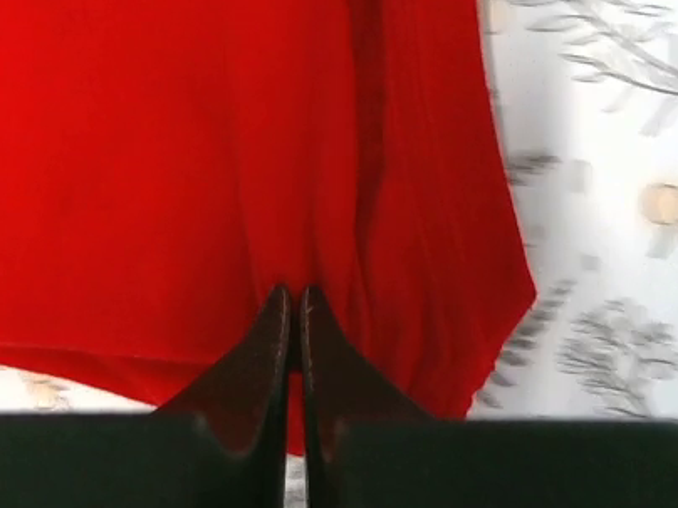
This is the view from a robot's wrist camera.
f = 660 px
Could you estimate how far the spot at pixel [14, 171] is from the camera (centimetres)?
around 16.3 centimetres
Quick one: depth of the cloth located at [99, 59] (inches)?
around 6.1 inches
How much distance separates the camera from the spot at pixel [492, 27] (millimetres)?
around 144 millimetres
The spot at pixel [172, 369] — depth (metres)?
around 0.169 metres
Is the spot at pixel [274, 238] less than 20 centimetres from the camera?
yes
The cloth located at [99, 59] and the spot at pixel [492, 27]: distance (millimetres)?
around 93 millimetres
